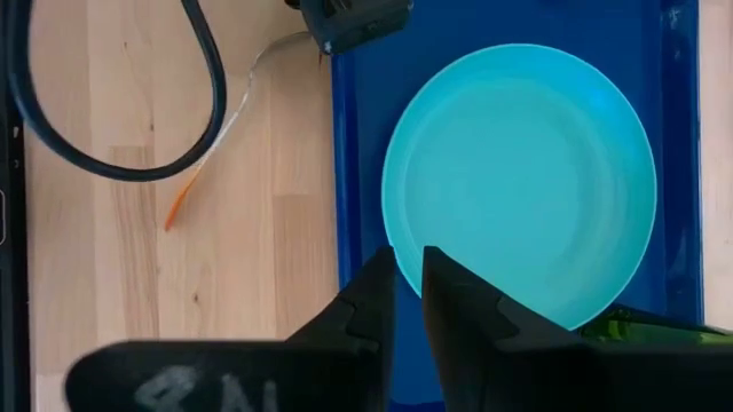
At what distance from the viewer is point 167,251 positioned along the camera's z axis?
0.986 ft

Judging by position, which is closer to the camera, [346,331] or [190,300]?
[346,331]

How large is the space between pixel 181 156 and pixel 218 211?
0.054 meters

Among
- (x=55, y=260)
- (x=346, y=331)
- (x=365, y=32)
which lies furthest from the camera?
(x=55, y=260)

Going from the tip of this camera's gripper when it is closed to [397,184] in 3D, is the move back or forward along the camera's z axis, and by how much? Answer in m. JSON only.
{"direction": "forward", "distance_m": 0.204}

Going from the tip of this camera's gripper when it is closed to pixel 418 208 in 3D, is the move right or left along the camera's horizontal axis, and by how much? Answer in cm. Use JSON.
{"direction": "right", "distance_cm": 3.6}

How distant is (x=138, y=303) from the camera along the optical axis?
0.297 m

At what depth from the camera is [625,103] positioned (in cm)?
33.0

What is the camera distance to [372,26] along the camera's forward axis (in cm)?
19.9

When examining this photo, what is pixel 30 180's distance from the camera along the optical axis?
28.4cm

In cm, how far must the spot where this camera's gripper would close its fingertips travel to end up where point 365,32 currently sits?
14.8

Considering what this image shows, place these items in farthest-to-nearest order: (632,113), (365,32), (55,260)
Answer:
(632,113)
(55,260)
(365,32)

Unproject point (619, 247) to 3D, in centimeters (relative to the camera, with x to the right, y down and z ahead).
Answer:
(23.5, 3.9, 34.0)

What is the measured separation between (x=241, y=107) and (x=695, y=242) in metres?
0.447

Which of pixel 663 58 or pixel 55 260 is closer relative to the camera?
pixel 55 260

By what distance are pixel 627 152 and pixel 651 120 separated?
63mm

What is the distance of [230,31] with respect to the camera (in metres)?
0.306

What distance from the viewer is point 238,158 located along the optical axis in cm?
30.9

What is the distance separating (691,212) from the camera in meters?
0.357

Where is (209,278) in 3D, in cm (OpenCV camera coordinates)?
(-13.1, 6.1, 30.6)

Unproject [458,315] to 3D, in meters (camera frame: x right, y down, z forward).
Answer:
(0.018, 0.021, 0.070)

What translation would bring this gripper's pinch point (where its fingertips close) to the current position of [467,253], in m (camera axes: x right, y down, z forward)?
(0.082, 0.025, 0.228)

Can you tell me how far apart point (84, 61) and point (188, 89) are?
81 millimetres

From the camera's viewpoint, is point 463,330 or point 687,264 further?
point 687,264

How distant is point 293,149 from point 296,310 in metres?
0.139

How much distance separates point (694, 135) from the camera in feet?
1.153

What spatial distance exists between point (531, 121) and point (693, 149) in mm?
163
